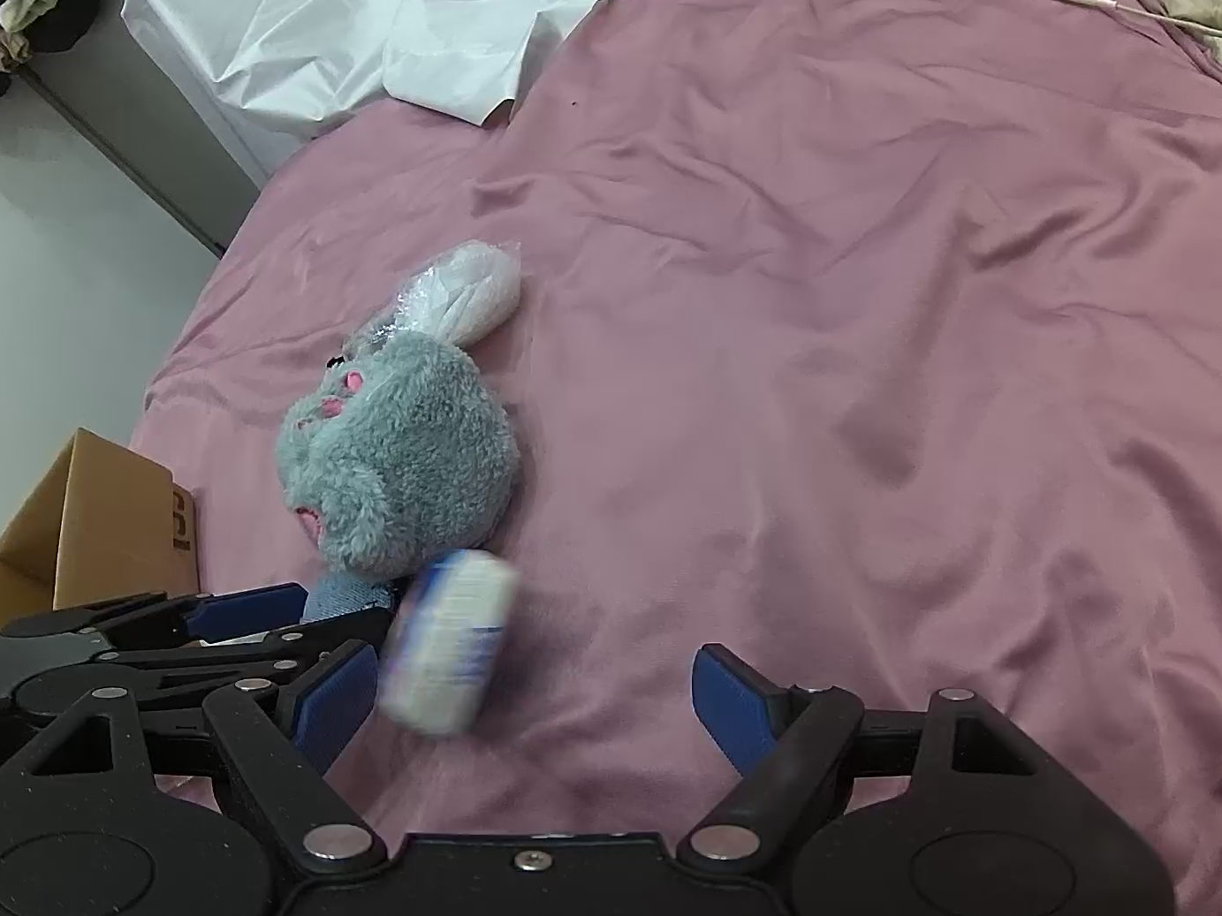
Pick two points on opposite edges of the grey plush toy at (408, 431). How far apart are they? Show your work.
Actual span ≈ 8.8 cm
Edges: (280, 431), (512, 431)
Apparent span = 512 - 280 = 232 px
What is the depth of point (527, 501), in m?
0.239
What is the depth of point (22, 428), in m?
1.122
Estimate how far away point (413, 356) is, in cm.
22.7
